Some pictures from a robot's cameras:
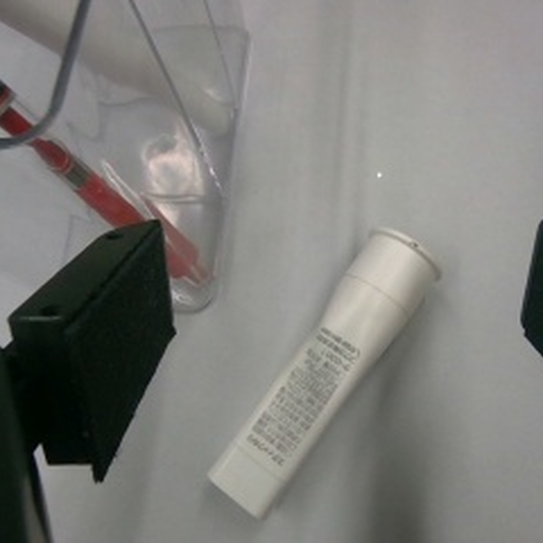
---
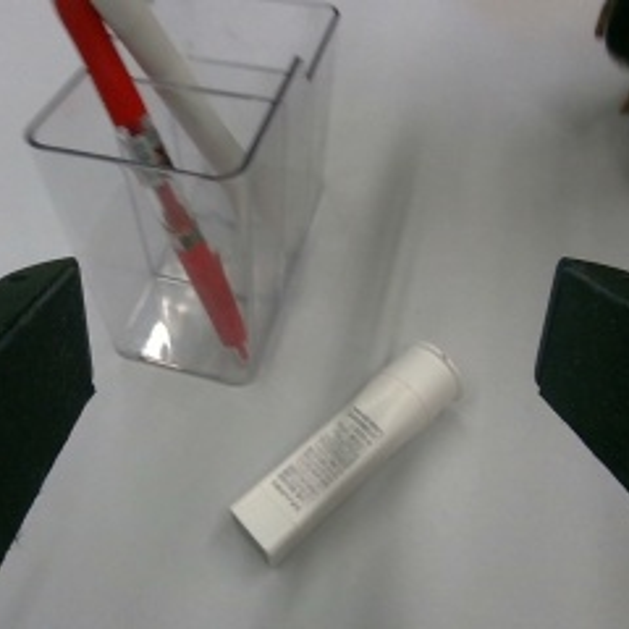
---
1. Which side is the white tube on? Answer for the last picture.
right
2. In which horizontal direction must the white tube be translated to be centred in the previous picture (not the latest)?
left
